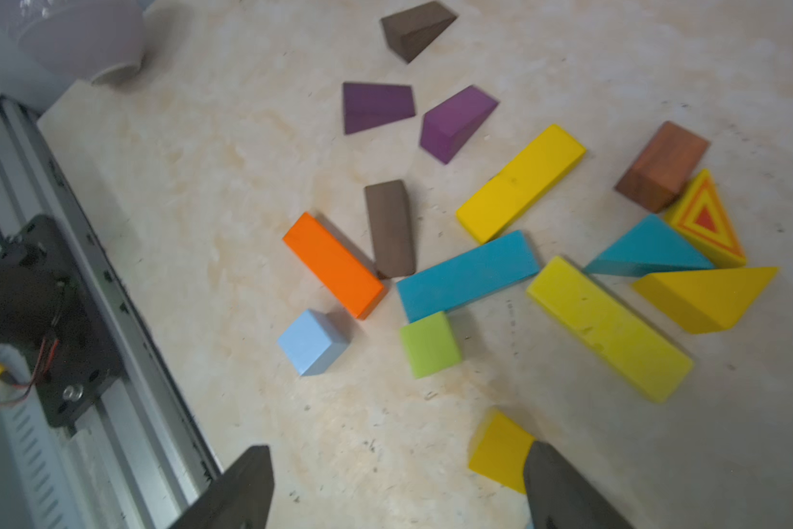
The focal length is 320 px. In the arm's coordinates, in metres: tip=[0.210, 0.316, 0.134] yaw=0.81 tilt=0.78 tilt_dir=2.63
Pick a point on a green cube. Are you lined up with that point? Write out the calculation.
Green cube: at (430, 344)
Where the gripper would land if it went straight down: (448, 408)
Gap right in the picture ≈ -0.006 m
Gap up in the picture ≈ 0.036 m
Picture right, in the arm's axes = (cos(yaw), sin(yaw)) = (cos(0.81), sin(0.81)) = (0.689, 0.724)
Picture up, in the arm's axes = (-sin(yaw), cos(yaw)) = (-0.724, 0.689)
Move = gap right × picture right + gap up × picture up = -0.006 × (0.689, 0.724) + 0.036 × (-0.724, 0.689) = (-0.030, 0.020) m
Goal = tip + move = (0.210, 0.316) + (-0.030, 0.020) = (0.180, 0.336) m
Distance to move = √((-0.030)² + 0.020²) = 0.036 m
Lined up (within 0.02 m)? 0.036 ≥ 0.02, so no
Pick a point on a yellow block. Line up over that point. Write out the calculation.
Yellow block: at (500, 452)
Where the gripper would land if it went straight down: (448, 408)
Gap right in the picture ≈ 0.030 m
Gap up in the picture ≈ -0.016 m
Picture right, in the arm's axes = (cos(yaw), sin(yaw)) = (cos(0.81), sin(0.81)) = (0.689, 0.724)
Picture up, in the arm's axes = (-sin(yaw), cos(yaw)) = (-0.724, 0.689)
Move = gap right × picture right + gap up × picture up = 0.030 × (0.689, 0.724) + (-0.016) × (-0.724, 0.689) = (0.032, 0.011) m
Goal = tip + move = (0.210, 0.316) + (0.032, 0.011) = (0.242, 0.327) m
Distance to move = √(0.032² + 0.011²) = 0.034 m
Lined up to begin with (within 0.02 m)? 0.034 ≥ 0.02, so no
